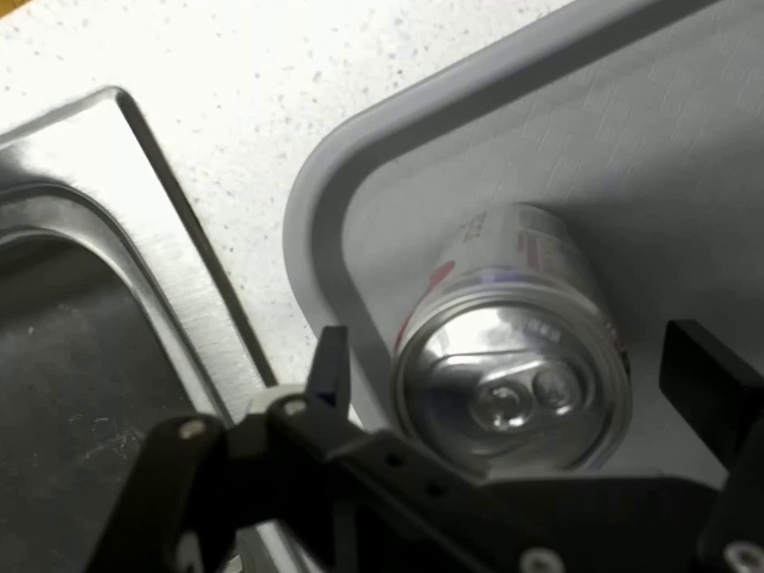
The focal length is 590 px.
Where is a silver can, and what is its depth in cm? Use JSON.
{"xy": [513, 397], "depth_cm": 13.0}
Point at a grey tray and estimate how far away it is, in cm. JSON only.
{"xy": [705, 150], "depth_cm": 20.4}
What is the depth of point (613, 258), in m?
0.220
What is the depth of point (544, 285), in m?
0.129
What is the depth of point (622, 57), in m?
0.200
